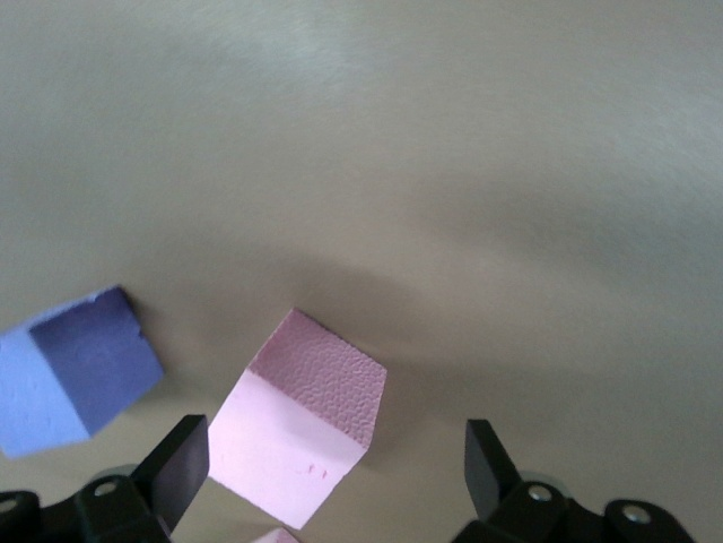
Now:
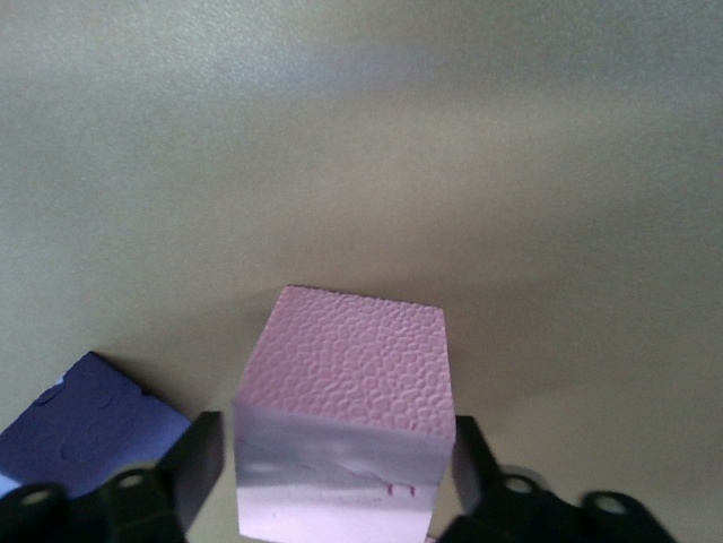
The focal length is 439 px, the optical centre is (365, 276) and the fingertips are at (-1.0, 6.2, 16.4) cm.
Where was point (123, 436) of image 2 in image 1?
[116, 359]
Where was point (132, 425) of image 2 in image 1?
[125, 354]
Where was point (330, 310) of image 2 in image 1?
[317, 338]
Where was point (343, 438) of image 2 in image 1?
[301, 422]
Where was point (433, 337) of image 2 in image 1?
[375, 385]
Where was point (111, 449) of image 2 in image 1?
[105, 365]
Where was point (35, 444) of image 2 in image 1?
[64, 338]
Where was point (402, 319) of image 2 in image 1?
[360, 365]
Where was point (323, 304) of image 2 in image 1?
[314, 332]
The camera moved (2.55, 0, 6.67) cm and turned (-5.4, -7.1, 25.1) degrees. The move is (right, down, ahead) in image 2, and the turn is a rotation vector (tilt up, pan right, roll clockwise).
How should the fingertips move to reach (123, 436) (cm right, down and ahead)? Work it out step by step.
Match in image 1: (116, 359)
Lens distortion: small
Corrected for the turn = (116, 359) rotated by (5.4, 7.1, -25.1) degrees = (231, 394)
Parallax in x = 231 − 123 = 108 px
Pixels from centre = 231 − 365 = -134 px
Depth = (focal length × move right − pixels from centre × move ahead) ÷ parallax = (439 × 2.55 − (-134) × 6.67) ÷ 108 = (1119.45 − (-893.78)) ÷ 108 = 2013.23 ÷ 108 = 18.6 cm
Right of the camera = (x − centre x) × depth ÷ focal length = (123 − 365) × 18.6 ÷ 439 = -10.3 cm
Down from the camera = (y − centre y) × depth ÷ focal length = (436 − 276) × 18.6 ÷ 439 = 6.8 cm
From the fingertips = (right, down, depth) − fingertips = (-10.3, 6.8, 18.6) − (-1.0, 6.2, 16.4) = (-9.3, 0.6, 2.2) cm
Would the fingertips close on that exact spot? no
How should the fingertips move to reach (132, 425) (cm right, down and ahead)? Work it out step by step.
Match in image 1: (125, 354)
Lens distortion: small
Corrected for the turn = (125, 354) rotated by (5.4, 7.1, -25.1) degrees = (236, 386)
Parallax in x = 236 − 132 = 104 px
Pixels from centre = 236 − 365 = -129 px
Depth = (focal length × move right − pixels from centre × move ahead) ÷ parallax = (439 × 2.55 − (-129) × 6.67) ÷ 104 = (1119.45 − (-860.43)) ÷ 104 = 1979.88 ÷ 104 = 19.0 cm
Right of the camera = (x − centre x) × depth ÷ focal length = (132 − 365) × 19.0 ÷ 439 = -10.1 cm
Down from the camera = (y − centre y) × depth ÷ focal length = (425 − 276) × 19.0 ÷ 439 = 6.4 cm
From the fingertips = (right, down, depth) − fingertips = (-10.1, 6.4, 19.0) − (-1.0, 6.2, 16.4) = (-9.1, 0.2, 2.6) cm
Would the fingertips close on that exact spot? no
